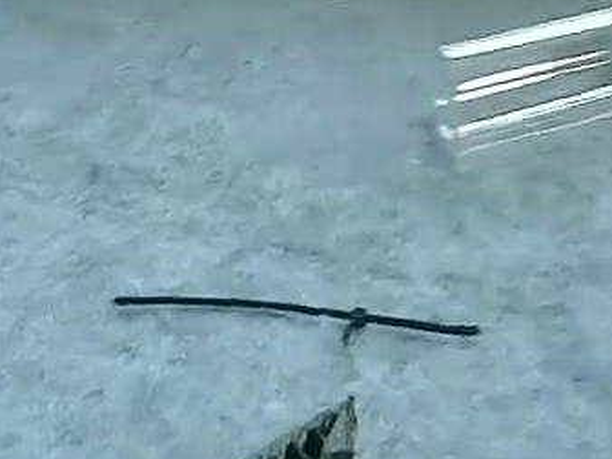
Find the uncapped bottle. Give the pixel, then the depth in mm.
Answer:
[578, 70], 280 mm

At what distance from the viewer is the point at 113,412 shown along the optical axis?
229mm

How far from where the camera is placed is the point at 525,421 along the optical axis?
0.662 feet

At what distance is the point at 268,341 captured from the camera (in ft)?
0.767

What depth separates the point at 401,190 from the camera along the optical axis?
0.857 feet

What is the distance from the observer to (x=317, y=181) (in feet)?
0.887

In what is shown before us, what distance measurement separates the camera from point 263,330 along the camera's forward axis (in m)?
0.237

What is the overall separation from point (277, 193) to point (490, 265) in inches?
2.95

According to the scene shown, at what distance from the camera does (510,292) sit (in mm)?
228

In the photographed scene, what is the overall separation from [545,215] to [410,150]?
0.052 m

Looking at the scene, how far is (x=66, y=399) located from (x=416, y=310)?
102 mm

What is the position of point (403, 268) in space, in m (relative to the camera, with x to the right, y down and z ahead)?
(0.029, 0.011, 0.241)

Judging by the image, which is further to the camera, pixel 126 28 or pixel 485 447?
pixel 126 28

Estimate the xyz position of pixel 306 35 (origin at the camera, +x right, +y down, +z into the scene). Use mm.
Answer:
(1, -73, 320)

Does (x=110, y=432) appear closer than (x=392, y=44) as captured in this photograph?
Yes

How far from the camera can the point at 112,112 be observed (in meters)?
0.312

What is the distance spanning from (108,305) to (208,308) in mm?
32

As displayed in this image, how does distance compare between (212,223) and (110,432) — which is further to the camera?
(212,223)
